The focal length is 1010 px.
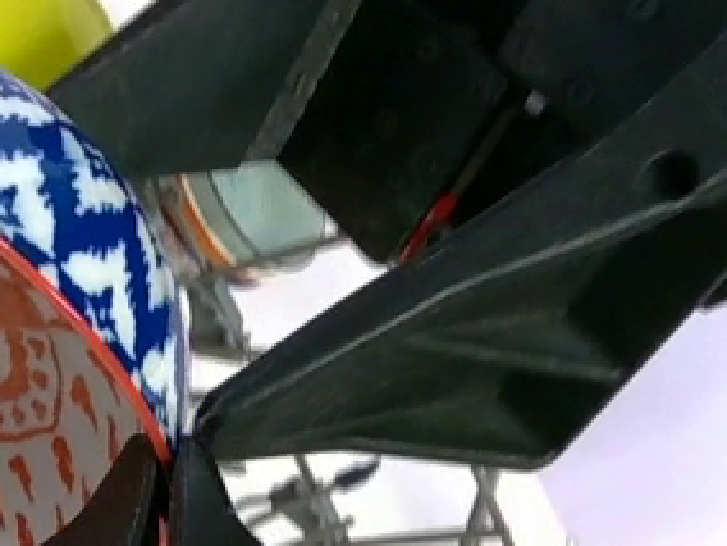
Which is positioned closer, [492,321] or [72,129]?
[72,129]

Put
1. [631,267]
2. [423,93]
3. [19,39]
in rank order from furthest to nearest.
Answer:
[19,39] → [423,93] → [631,267]

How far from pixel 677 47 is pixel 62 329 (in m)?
0.12

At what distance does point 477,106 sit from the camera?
8.14 inches

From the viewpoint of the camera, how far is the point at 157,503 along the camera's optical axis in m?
0.12

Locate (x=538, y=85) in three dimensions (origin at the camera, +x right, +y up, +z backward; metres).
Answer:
(0.033, 0.035, -0.201)

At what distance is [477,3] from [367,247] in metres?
0.06

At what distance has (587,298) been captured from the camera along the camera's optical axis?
0.611 feet

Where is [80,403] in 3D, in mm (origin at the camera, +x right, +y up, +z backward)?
(-50, -23, -172)

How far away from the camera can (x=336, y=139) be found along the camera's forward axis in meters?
0.23

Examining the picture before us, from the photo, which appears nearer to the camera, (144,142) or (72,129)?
(72,129)

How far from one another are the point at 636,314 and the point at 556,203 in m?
0.04

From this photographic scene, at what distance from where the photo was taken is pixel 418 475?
2.362 feet

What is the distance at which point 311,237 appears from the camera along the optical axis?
506 mm

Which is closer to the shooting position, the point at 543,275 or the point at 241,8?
the point at 543,275

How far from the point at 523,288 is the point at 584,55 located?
52 millimetres

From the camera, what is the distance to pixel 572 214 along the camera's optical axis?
159 mm

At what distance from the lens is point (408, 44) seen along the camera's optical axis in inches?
8.42

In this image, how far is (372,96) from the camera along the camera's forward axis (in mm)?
221

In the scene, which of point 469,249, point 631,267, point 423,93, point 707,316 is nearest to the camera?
point 469,249

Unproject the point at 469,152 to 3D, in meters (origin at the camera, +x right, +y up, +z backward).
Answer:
(0.021, 0.024, -0.210)

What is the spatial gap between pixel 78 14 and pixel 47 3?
1.2cm

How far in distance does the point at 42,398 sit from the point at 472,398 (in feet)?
0.26
